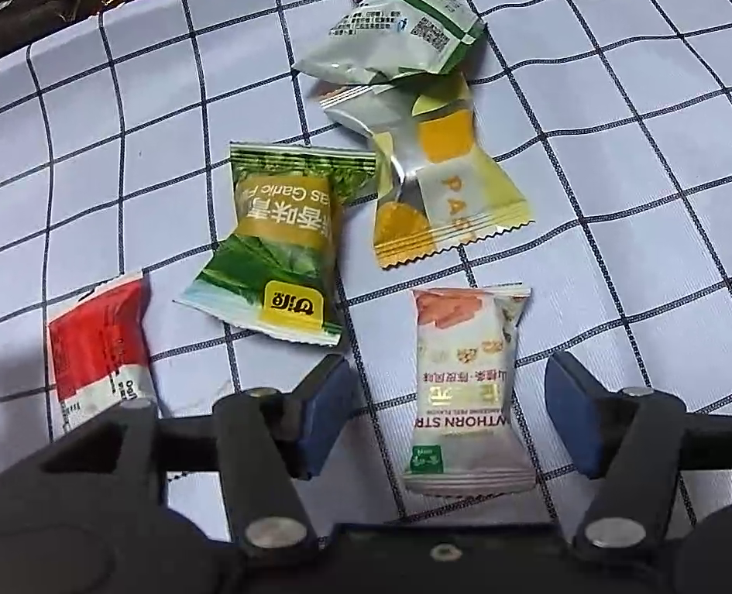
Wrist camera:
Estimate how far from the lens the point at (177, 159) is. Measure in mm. about 224 millimetres
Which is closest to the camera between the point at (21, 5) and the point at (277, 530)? the point at (277, 530)
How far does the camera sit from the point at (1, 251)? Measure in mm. about 229 millimetres
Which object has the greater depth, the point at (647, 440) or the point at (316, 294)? the point at (316, 294)
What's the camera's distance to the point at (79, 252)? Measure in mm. about 218 millimetres
